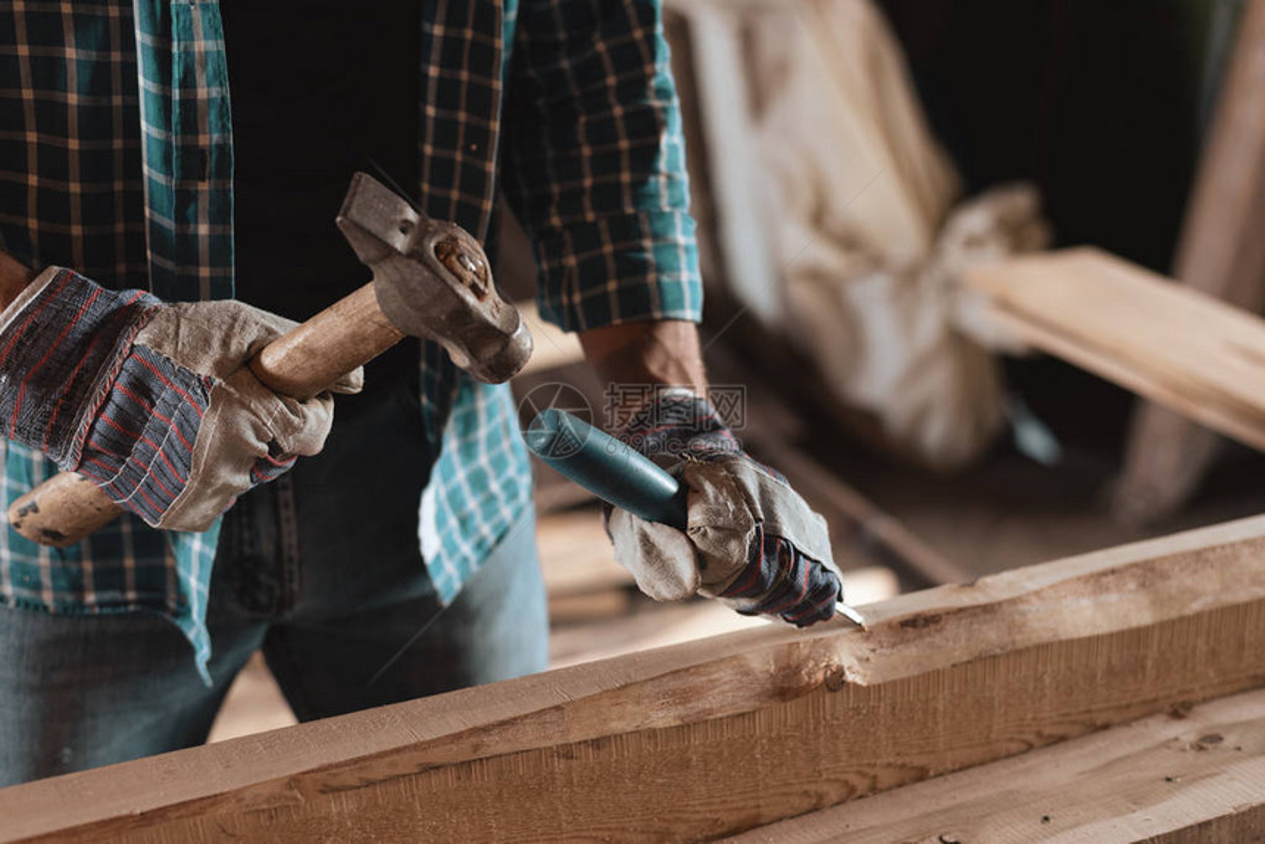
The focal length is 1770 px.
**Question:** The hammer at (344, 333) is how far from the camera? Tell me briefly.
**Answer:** About 109 cm from the camera.

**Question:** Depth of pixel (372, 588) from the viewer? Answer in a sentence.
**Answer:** Pixel (372, 588) sits about 140 cm away.

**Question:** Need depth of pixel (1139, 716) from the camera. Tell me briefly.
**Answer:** Close to 134 cm.

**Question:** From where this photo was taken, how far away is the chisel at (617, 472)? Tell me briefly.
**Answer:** 110 cm, roughly.

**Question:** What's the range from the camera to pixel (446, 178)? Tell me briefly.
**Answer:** 132 cm.

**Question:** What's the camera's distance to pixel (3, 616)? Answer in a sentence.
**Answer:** That's 131 cm.

